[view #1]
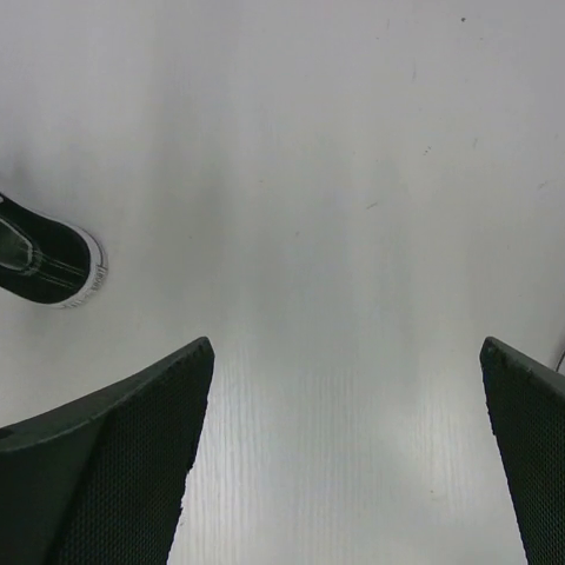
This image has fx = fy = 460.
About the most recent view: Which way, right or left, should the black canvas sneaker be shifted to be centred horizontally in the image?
right

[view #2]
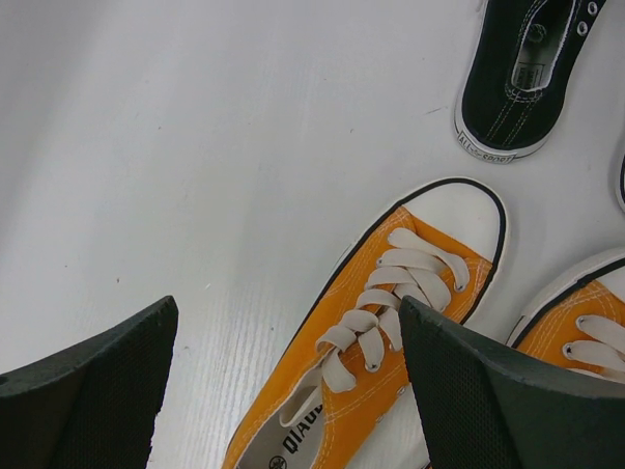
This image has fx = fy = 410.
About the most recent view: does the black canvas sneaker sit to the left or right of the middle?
right

